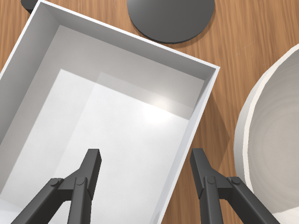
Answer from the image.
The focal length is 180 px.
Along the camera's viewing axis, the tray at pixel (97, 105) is 0.192 m out.
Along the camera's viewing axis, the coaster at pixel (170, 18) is 0.201 m out.
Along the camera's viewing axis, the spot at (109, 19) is 0.207 m out.
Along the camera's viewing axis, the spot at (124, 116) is 0.190 m out.
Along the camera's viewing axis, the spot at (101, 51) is 0.199 m out.
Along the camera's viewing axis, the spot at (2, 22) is 0.208 m out.
